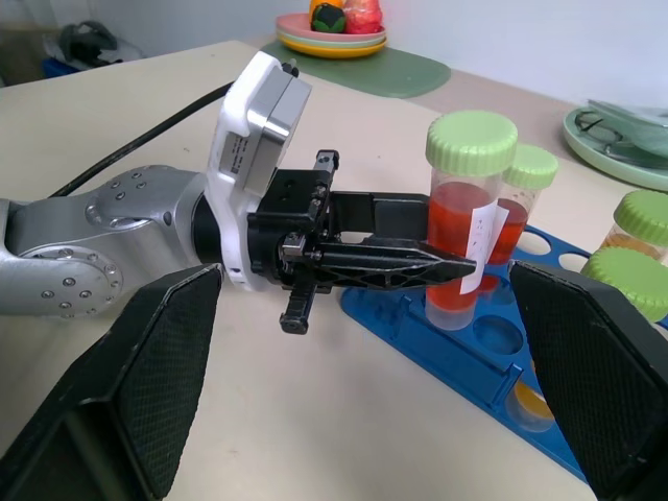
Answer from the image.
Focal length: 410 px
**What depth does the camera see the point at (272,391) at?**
about 247 mm

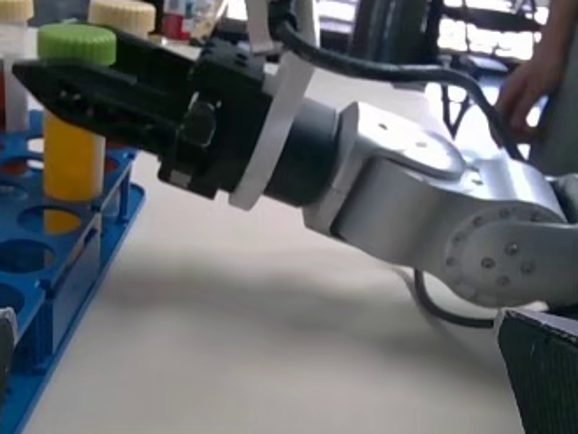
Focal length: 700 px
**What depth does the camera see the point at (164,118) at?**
about 283 mm

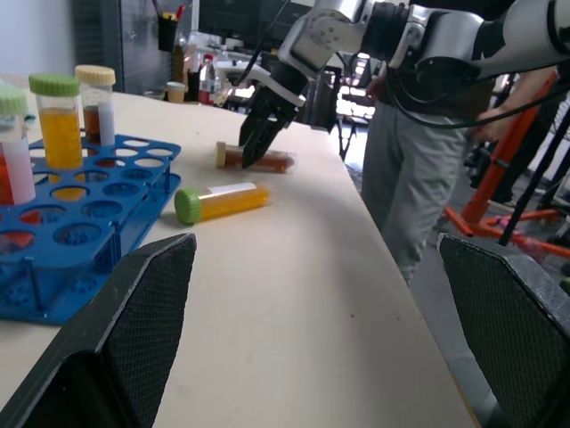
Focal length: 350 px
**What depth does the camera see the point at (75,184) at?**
about 282 mm

